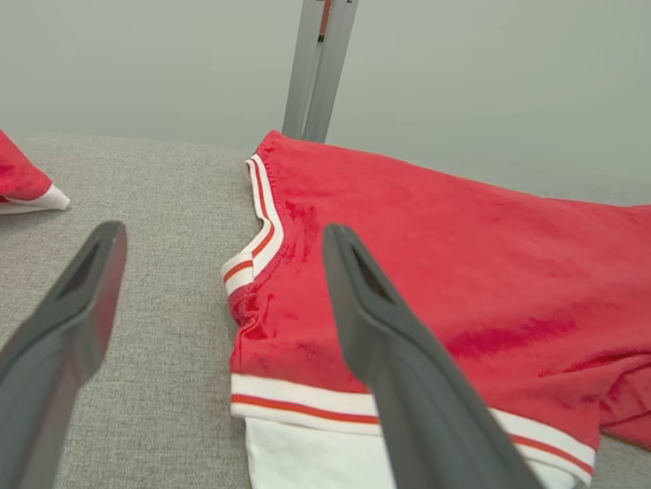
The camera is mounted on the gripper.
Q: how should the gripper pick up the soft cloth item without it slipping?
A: pinch a fold of the fabric
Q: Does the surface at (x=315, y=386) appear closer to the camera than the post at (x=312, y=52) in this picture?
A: Yes
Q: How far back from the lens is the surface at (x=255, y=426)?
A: 20.2 cm, roughly.
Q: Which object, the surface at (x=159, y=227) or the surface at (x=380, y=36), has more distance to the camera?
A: The surface at (x=380, y=36) lies farther out.
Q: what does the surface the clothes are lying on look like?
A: it's a grey fabric-like surface with a fine speckled texture.
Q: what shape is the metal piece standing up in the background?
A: long, straight and narrow
